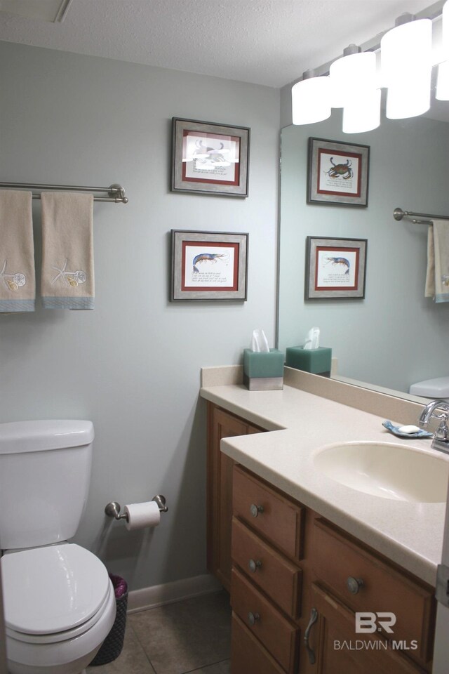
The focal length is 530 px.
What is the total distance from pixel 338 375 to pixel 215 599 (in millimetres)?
1176

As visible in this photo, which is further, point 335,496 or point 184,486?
point 184,486

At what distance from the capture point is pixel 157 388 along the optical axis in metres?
2.30

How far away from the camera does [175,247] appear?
2.23m

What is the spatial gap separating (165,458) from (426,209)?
4.79 feet

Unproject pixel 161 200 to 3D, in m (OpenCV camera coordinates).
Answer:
(-0.26, -0.57, 2.21)

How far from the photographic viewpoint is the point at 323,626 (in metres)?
1.26

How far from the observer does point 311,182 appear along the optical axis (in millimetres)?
2232

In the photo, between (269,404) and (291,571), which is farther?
(269,404)

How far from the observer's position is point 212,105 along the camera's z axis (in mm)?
2264

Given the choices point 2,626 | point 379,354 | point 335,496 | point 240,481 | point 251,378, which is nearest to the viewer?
point 2,626

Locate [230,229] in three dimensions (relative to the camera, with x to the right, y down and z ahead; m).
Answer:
(0.03, -0.48, 2.36)

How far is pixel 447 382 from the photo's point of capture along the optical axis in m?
1.65

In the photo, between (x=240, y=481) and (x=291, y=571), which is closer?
(x=291, y=571)

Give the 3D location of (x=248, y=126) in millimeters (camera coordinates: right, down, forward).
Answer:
(104, -926, 2340)

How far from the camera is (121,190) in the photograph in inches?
81.9

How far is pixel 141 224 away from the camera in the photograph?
218 centimetres

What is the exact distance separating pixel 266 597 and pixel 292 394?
35.5 inches

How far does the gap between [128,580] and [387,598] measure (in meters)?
1.55

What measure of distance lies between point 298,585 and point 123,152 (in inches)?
66.5

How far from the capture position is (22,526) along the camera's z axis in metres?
1.92

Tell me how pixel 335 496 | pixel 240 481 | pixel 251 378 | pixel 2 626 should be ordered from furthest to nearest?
pixel 251 378, pixel 240 481, pixel 335 496, pixel 2 626

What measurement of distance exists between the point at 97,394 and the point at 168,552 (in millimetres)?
800
